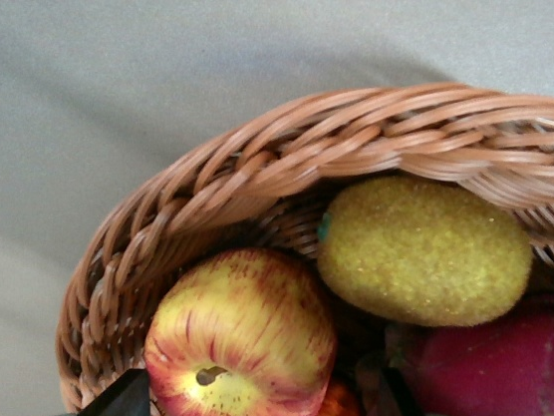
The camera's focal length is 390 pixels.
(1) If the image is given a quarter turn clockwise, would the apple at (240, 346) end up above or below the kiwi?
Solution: Above
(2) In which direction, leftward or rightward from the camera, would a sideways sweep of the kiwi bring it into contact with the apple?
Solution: Leftward
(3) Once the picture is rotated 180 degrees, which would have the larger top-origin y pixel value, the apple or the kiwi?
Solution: The kiwi
